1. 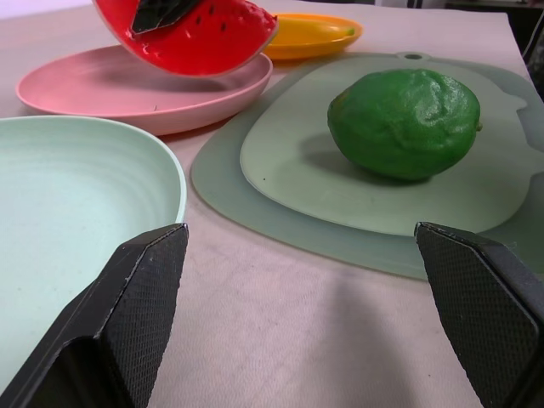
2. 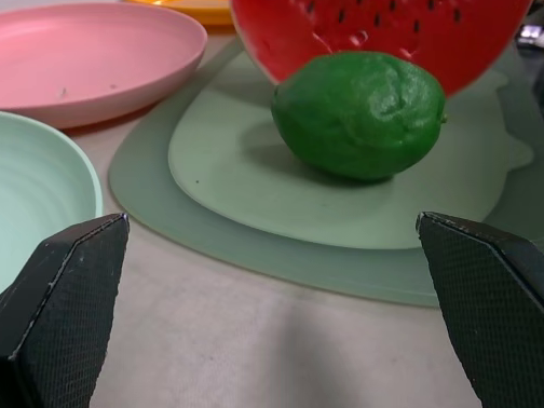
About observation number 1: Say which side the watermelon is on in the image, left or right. left
